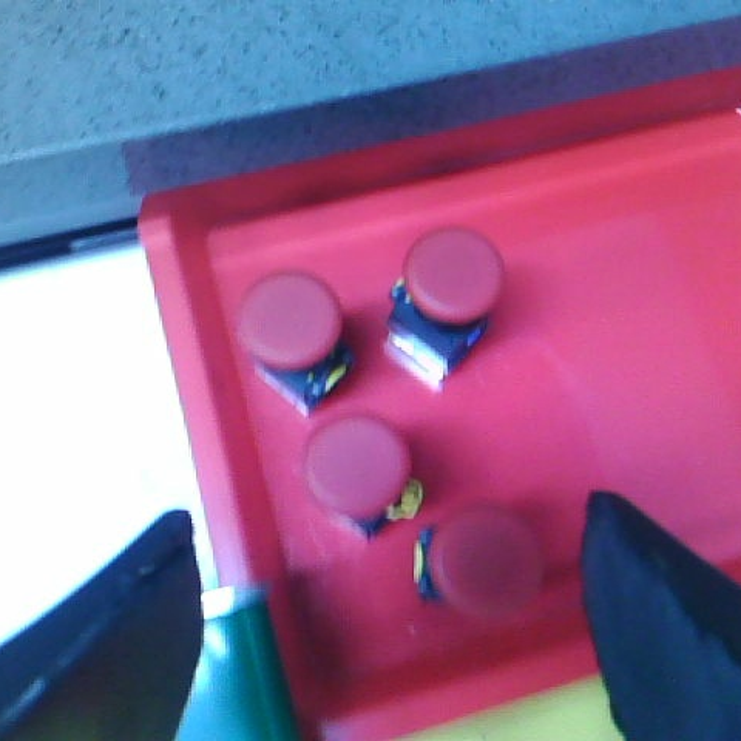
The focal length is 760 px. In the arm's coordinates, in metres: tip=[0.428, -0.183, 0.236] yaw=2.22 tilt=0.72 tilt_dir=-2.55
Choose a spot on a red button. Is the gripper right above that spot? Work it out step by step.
Red button: at (290, 312)
Going straight down, the gripper lands at: (380, 613)
Error right in the image ≈ -0.032 m
Error up in the image ≈ 0.098 m
Image right, in the arm's axes = (cos(yaw), sin(yaw)) = (cos(2.22), sin(2.22)) = (-0.605, 0.797)
Image up, in the arm's axes = (-sin(yaw), cos(yaw)) = (-0.797, -0.605)
Move = error right × image right + error up × image up = -0.032 × (-0.605, 0.797) + 0.098 × (-0.797, -0.605) = (-0.059, -0.085) m
Goal = tip + move = (0.428, -0.183) + (-0.059, -0.085) = (0.369, -0.268) m
Distance to move = √((-0.059)² + (-0.085)²) = 0.103 m
Lined up (within 0.02 m)? 0.103 ≥ 0.02, so no
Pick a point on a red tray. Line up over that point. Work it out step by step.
Red tray: at (678, 355)
Going straight down, the gripper lands at: (380, 613)
Error right in the image ≈ 0.140 m
Error up in the image ≈ 0.111 m
Image right, in the arm's axes = (cos(yaw), sin(yaw)) = (cos(2.22), sin(2.22)) = (-0.605, 0.797)
Image up, in the arm's axes = (-sin(yaw), cos(yaw)) = (-0.797, -0.605)
Move = error right × image right + error up × image up = 0.140 × (-0.605, 0.797) + 0.111 × (-0.797, -0.605) = (-0.173, 0.044) m
Goal = tip + move = (0.428, -0.183) + (-0.173, 0.044) = (0.255, -0.139) m
Distance to move = √((-0.173)² + 0.044²) = 0.179 m
Lined up to begin with (within 0.02 m)? 0.179 ≥ 0.02, so no
